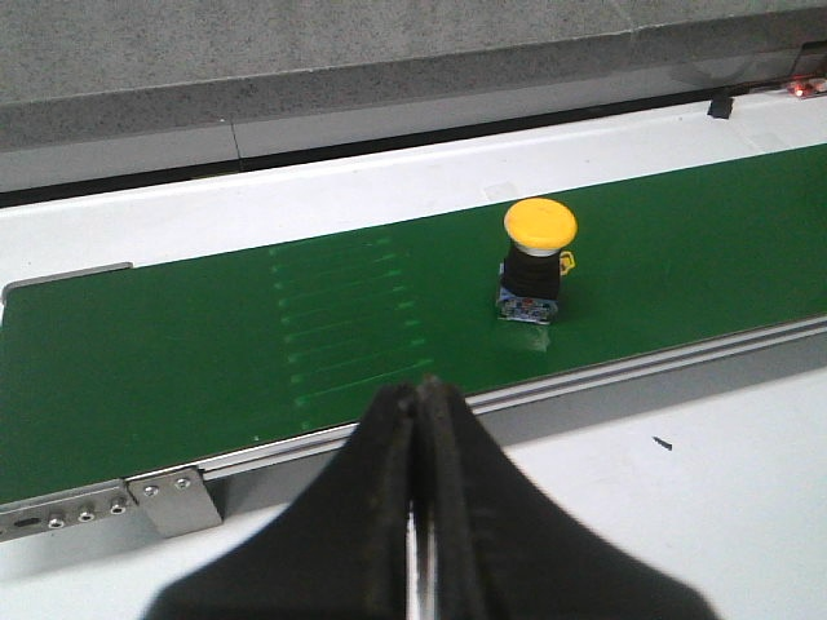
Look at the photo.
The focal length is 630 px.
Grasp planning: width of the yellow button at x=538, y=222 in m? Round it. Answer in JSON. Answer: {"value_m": 0.04}
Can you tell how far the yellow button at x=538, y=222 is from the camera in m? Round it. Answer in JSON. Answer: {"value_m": 0.34}
